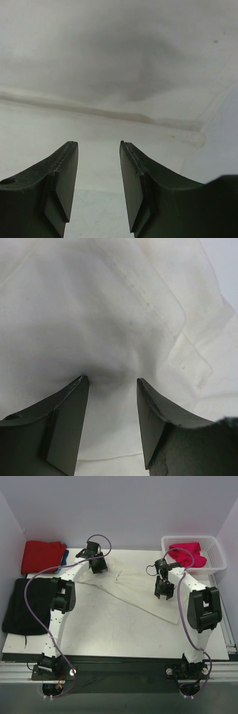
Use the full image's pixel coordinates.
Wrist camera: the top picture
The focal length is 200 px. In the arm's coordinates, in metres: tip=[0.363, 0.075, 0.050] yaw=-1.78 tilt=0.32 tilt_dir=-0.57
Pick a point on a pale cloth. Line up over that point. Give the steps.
Pale cloth: pixel (90, 64)
Going straight down, the gripper lands at: (90, 113)
Error right in the picture ~ 0.000 m
Error up in the picture ~ 0.046 m
Picture right, in the arm's axes = (cos(yaw), sin(yaw)) = (cos(-1.78), sin(-1.78)) = (-0.208, -0.978)
Picture up, in the arm's axes = (-sin(yaw), cos(yaw)) = (0.978, -0.208)
Move = error right * picture right + error up * picture up = 0.000 * (-0.208, -0.978) + 0.046 * (0.978, -0.208) = (0.045, -0.010) m
Target = tip + move = (0.363, 0.075) + (0.045, -0.010) = (0.408, 0.065) m
Distance to move = sqrt(0.045**2 + (-0.010)**2) = 0.046 m
Already lined up (within 0.02 m)? 0.046 >= 0.02, so no
